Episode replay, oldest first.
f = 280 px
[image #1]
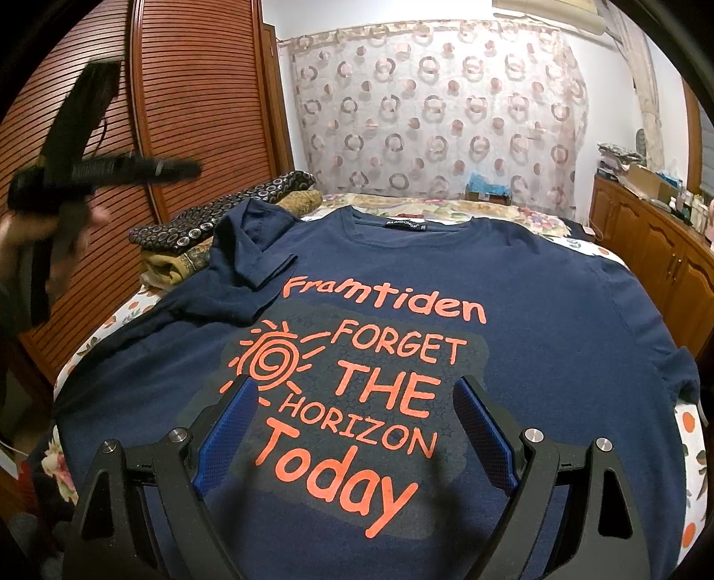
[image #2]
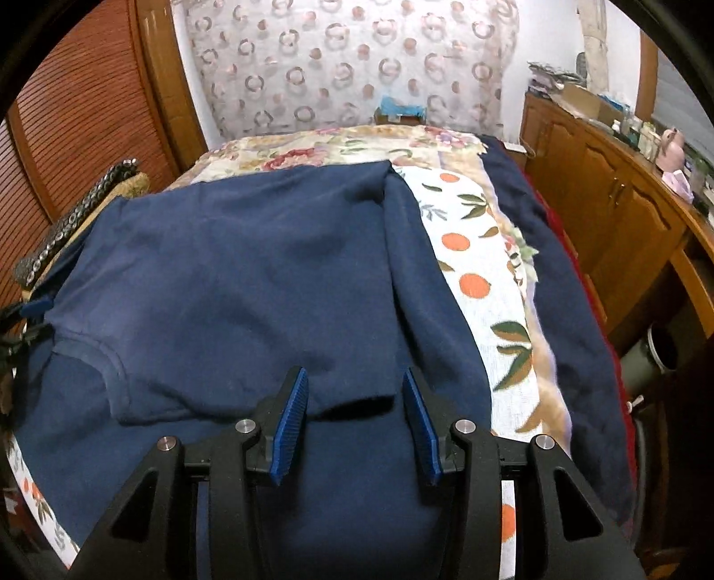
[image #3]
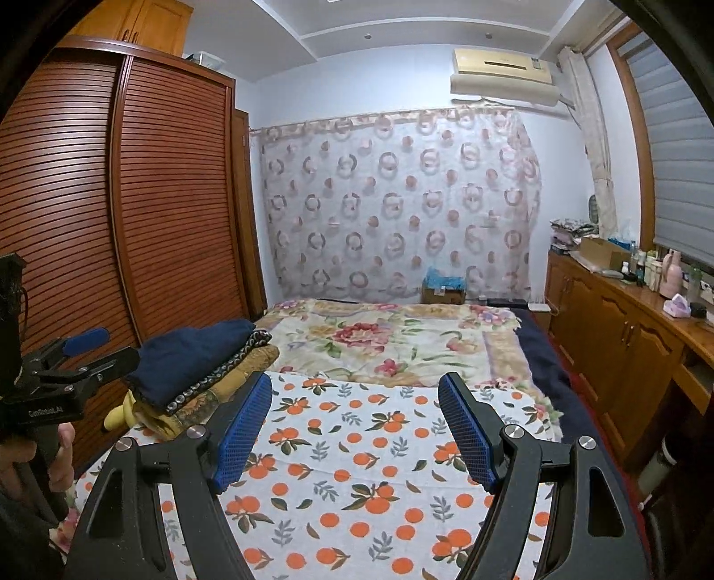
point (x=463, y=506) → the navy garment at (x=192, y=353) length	0.46 m
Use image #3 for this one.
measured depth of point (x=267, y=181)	2.11 m
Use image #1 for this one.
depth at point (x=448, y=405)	0.19 m
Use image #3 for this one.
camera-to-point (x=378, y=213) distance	2.01 m
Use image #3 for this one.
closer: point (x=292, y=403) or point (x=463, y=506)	point (x=463, y=506)
